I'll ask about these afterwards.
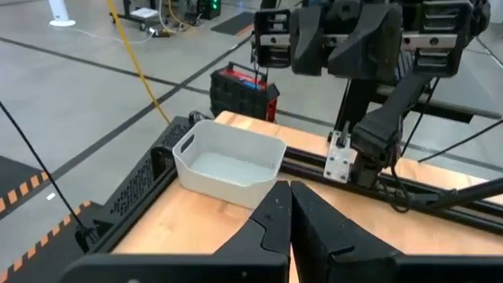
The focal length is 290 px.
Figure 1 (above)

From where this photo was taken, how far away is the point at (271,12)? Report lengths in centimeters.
29 centimeters.

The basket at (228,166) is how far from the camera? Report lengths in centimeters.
62 centimeters.

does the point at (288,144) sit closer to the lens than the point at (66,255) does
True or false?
True.

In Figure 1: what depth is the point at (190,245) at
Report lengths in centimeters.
47 centimeters.

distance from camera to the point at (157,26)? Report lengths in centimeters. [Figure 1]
399 centimeters.

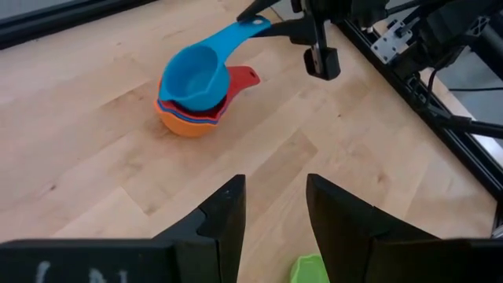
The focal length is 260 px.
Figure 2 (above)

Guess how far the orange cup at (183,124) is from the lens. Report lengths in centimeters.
29 centimeters.

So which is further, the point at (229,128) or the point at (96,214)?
The point at (229,128).

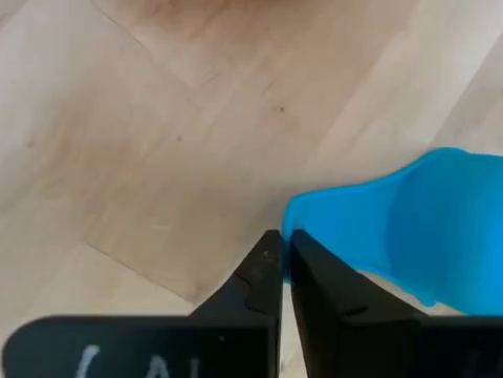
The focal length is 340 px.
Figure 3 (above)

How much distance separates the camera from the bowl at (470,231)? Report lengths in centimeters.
12 centimeters.

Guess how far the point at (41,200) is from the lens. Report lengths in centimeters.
9 centimeters.

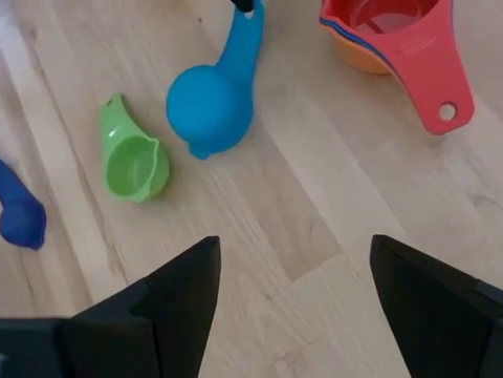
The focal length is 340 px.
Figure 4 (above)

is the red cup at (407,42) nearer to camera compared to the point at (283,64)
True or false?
True.

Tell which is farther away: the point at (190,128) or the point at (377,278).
The point at (190,128).

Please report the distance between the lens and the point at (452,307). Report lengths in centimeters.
7 centimeters.

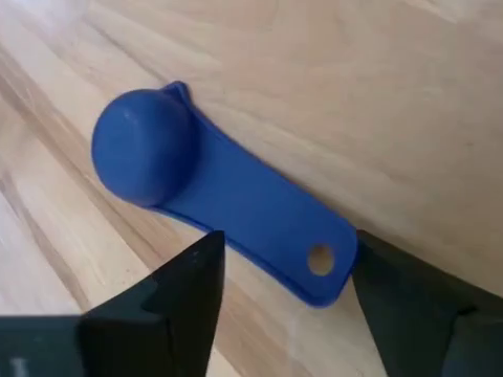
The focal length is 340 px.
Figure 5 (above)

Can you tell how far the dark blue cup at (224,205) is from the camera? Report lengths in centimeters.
13 centimeters.

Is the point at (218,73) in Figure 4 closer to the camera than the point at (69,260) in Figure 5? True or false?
False.

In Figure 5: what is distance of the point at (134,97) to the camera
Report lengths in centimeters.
13 centimeters.

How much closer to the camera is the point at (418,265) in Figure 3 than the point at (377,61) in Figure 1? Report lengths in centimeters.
10 centimeters.

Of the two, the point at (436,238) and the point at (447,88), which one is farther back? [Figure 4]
The point at (436,238).

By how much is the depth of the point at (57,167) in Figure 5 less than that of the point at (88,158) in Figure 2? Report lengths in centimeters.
8 centimeters.

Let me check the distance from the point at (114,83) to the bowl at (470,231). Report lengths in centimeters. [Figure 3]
12 centimeters.

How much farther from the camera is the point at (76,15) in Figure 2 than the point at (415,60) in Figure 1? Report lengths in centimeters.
8 centimeters.

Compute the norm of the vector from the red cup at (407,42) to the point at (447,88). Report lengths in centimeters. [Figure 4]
4 centimeters.

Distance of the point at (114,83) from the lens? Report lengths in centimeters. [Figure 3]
9 centimeters.

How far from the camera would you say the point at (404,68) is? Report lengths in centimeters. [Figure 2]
53 centimeters.

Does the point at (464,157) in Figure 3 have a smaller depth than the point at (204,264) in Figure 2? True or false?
False.

